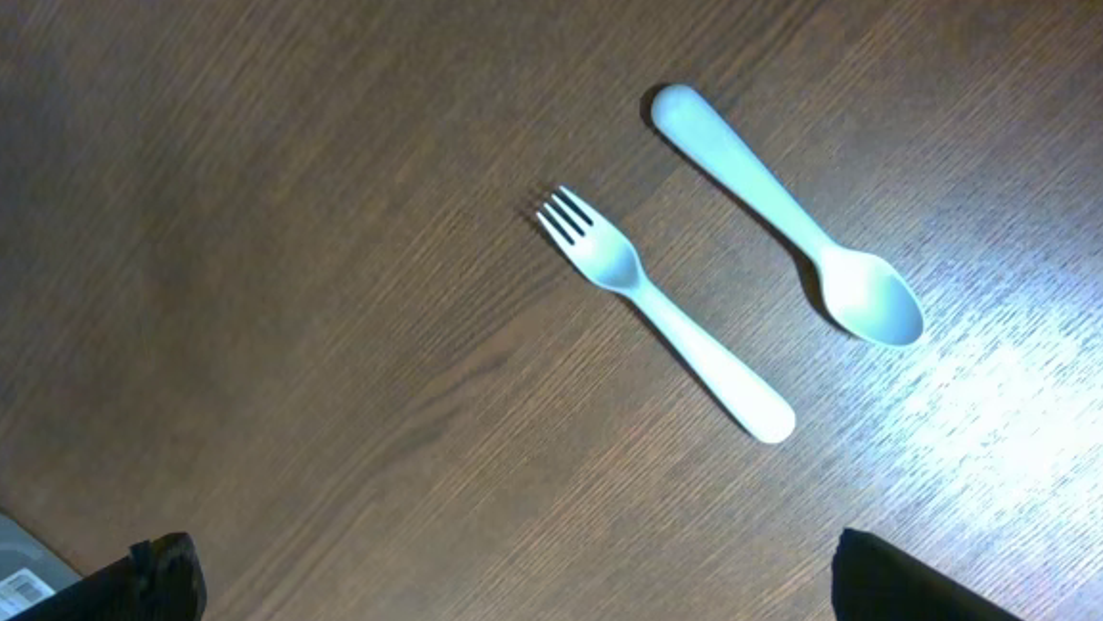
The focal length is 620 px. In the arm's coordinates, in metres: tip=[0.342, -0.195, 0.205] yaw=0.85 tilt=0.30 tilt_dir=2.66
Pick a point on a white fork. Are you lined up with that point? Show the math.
White fork: pixel (590, 240)
Spot straight below the gripper: (536, 352)
Gap right in the picture ≈ 0.025 m
Gap up in the picture ≈ 0.054 m
Picture right, in the arm's axes = (cos(yaw), sin(yaw)) = (cos(0.85), sin(0.85)) = (0.660, 0.751)
Picture up, in the arm's axes = (-sin(yaw), cos(yaw)) = (-0.751, 0.660)
Move = gap right · picture right + gap up · picture up = 0.025 · (0.660, 0.751) + 0.054 · (-0.751, 0.660) = (-0.024, 0.054) m
Goal = tip + move = (0.342, -0.195) + (-0.024, 0.054) = (0.318, -0.141) m
Distance to move = √((-0.024)² + 0.054²) = 0.059 m
Lined up (within 0.02 m)? 0.059 ≥ 0.02, so no
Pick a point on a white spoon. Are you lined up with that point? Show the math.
White spoon: pixel (872, 301)
Spot straight below the gripper: (536, 352)
Gap right in the picture ≈ 0.154 m
Gap up in the picture ≈ 0.026 m
Picture right, in the arm's axes = (cos(yaw), sin(yaw)) = (cos(0.85), sin(0.85)) = (0.660, 0.751)
Picture up, in the arm's axes = (-sin(yaw), cos(yaw)) = (-0.751, 0.660)
Move = gap right · picture right + gap up · picture up = 0.154 · (0.660, 0.751) + 0.026 · (-0.751, 0.660) = (0.082, 0.133) m
Goal = tip + move = (0.342, -0.195) + (0.082, 0.133) = (0.424, -0.062) m
Distance to move = √(0.082² + 0.133²) = 0.156 m
Lined up (within 0.02 m)? 0.156 ≥ 0.02, so no
